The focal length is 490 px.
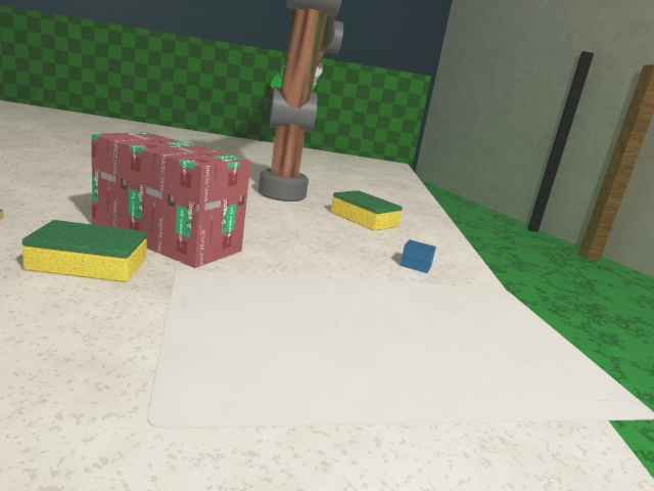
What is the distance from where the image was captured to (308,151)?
1.209m

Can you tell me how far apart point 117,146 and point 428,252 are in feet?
1.124

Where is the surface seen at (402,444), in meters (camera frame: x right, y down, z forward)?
(0.044, 0.116, 0.289)

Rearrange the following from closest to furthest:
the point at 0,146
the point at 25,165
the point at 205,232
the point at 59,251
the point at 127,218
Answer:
the point at 59,251 → the point at 205,232 → the point at 127,218 → the point at 25,165 → the point at 0,146

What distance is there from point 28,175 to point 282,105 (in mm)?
361

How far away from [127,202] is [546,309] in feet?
6.952

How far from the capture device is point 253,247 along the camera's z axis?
55.2 centimetres

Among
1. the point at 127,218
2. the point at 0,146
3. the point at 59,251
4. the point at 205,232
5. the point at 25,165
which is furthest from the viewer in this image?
the point at 0,146

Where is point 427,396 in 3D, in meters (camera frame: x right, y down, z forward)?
(0.068, 0.102, 0.336)

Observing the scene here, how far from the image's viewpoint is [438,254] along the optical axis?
0.627 metres

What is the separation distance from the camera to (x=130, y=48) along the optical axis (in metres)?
1.184

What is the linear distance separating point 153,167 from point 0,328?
19.6cm

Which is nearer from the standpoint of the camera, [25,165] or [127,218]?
[127,218]

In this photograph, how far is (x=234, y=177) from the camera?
485 millimetres

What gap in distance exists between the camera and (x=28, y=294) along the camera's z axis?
0.383 m

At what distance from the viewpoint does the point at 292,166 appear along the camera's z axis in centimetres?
74.7

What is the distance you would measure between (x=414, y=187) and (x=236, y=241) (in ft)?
1.841

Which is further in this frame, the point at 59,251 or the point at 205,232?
the point at 205,232

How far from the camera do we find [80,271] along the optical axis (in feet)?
1.376

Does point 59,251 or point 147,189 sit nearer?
point 59,251

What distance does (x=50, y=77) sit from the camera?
1.208m

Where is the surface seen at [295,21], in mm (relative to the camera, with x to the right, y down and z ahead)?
(-39, -282, 624)
